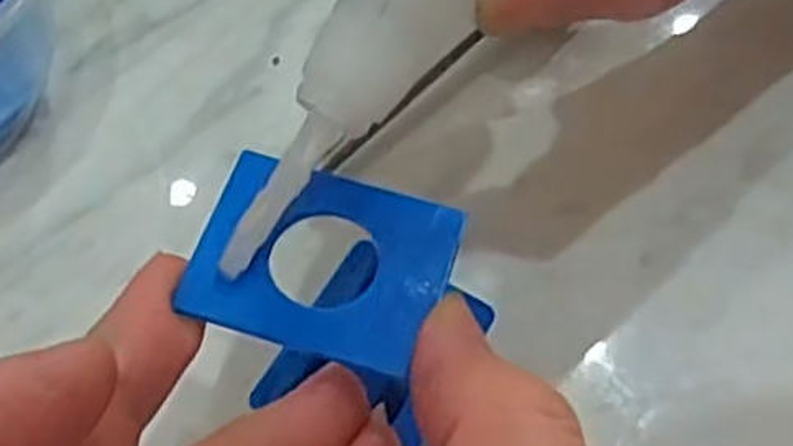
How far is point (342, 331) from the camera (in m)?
0.16
